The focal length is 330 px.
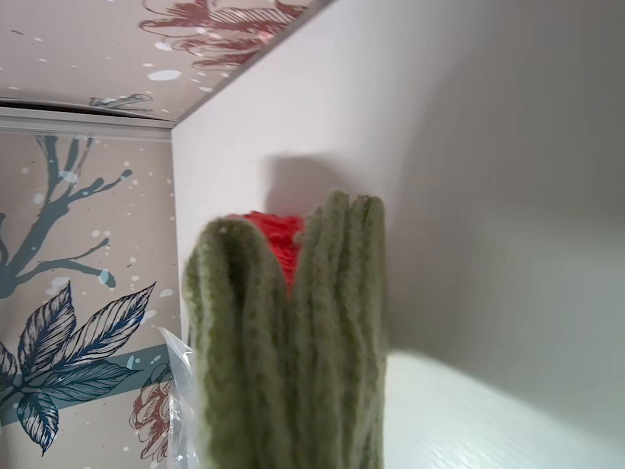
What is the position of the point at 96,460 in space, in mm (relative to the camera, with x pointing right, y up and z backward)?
(-481, -465, -692)

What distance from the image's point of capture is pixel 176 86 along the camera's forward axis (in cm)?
47.0

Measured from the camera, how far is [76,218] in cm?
62.4

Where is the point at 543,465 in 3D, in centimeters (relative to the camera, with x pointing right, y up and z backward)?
(8.3, -7.8, -12.6)

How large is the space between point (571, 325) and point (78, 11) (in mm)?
418

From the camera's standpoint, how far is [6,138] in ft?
1.79

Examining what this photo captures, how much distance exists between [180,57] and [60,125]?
369 millimetres

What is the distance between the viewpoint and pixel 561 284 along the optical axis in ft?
0.39

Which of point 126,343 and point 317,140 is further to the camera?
point 126,343

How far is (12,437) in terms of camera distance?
1.982ft

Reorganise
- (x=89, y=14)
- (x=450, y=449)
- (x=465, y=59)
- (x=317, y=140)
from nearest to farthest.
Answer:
(x=465, y=59), (x=450, y=449), (x=317, y=140), (x=89, y=14)

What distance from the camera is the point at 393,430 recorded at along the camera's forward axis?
0.19m

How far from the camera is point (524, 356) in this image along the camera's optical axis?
129 millimetres

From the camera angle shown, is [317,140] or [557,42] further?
[317,140]

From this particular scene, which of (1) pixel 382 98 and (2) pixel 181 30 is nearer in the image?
(1) pixel 382 98

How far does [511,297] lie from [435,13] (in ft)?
0.38

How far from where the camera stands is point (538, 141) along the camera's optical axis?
0.391 feet

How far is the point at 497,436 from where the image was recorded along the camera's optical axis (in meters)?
0.14

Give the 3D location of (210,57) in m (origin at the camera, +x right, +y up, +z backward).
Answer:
(-0.121, 0.194, -0.369)

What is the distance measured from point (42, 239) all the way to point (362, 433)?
0.75 m

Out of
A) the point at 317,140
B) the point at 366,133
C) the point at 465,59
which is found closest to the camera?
the point at 465,59

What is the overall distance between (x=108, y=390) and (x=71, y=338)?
14.0cm

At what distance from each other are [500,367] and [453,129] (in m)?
0.09
